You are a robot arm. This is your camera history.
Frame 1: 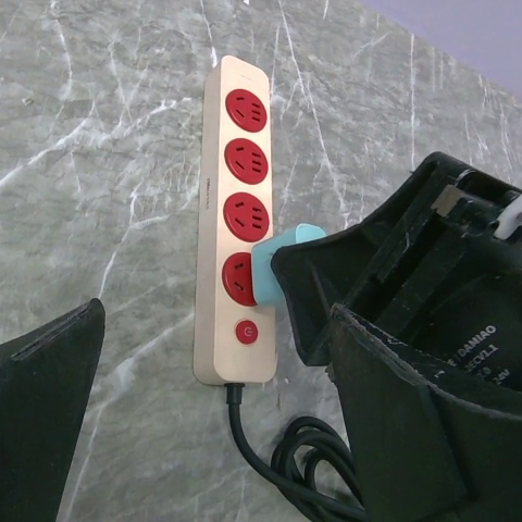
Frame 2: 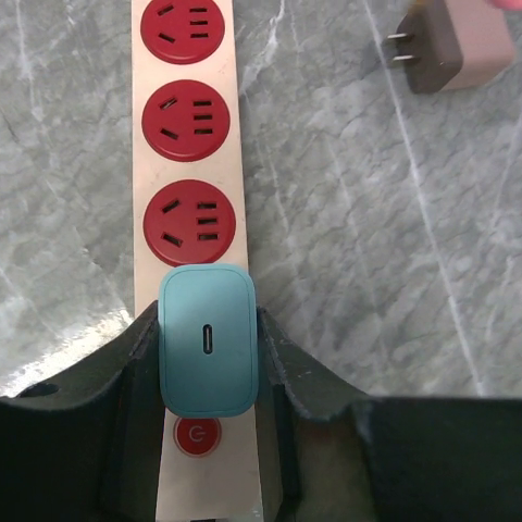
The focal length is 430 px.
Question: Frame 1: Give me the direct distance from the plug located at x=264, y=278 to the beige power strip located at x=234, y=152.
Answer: 102 mm

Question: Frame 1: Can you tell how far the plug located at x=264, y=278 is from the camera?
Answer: 256 mm

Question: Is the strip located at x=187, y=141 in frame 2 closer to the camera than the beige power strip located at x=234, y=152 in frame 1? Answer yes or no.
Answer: yes

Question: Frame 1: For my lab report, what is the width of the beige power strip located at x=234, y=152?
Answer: 51 mm

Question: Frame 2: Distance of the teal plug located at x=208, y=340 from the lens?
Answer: 125 mm

